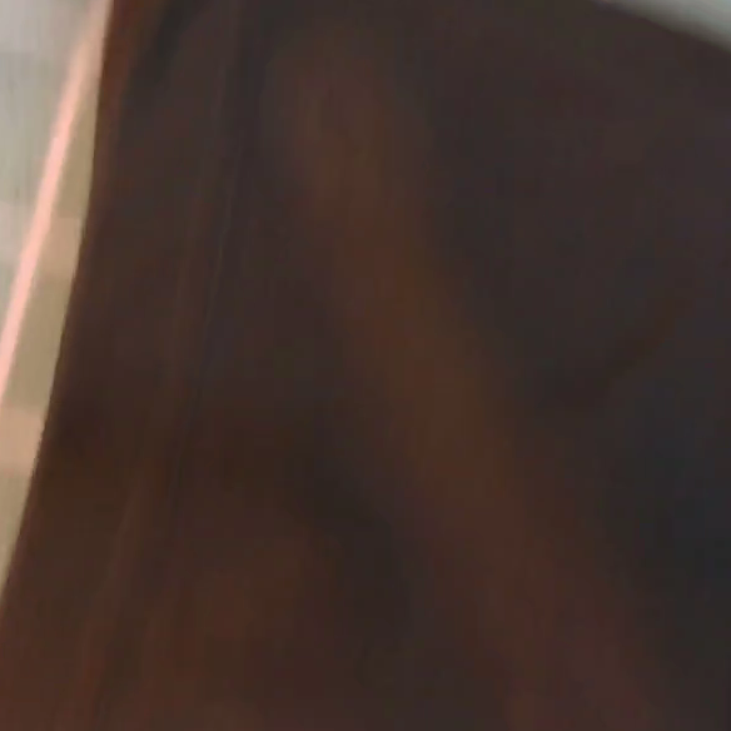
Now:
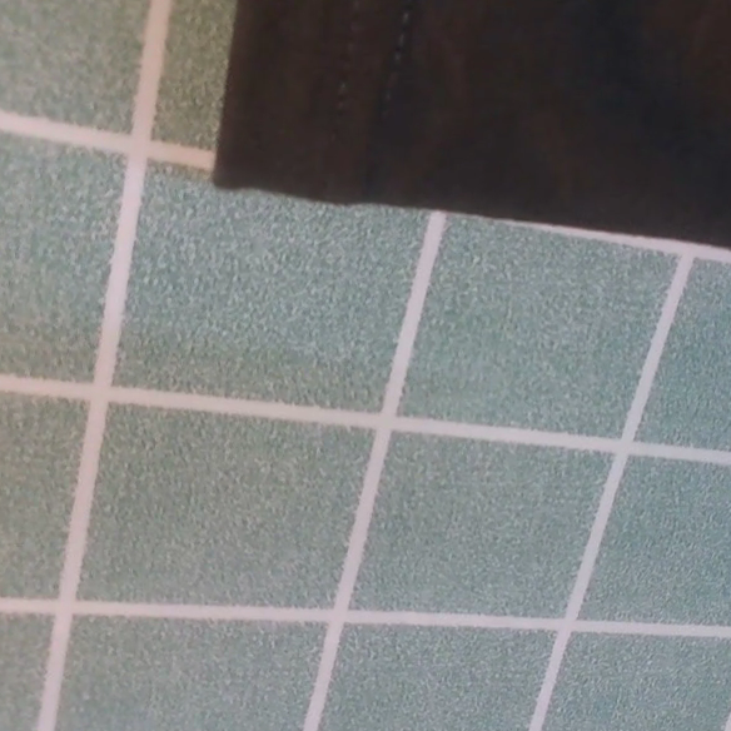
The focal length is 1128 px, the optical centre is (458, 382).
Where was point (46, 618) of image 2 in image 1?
out of view
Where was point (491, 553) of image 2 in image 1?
out of view
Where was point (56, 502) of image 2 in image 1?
out of view
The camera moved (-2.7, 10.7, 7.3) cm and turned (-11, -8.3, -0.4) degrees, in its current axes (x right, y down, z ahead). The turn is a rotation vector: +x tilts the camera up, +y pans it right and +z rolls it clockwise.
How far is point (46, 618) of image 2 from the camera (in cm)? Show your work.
Same point in image 1: out of view, so can't triangulate
Depth by eye ≈ 19.1 cm
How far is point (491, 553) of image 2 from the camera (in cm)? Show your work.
Same point in image 1: out of view, so can't triangulate
Depth by eye ≈ 21.4 cm
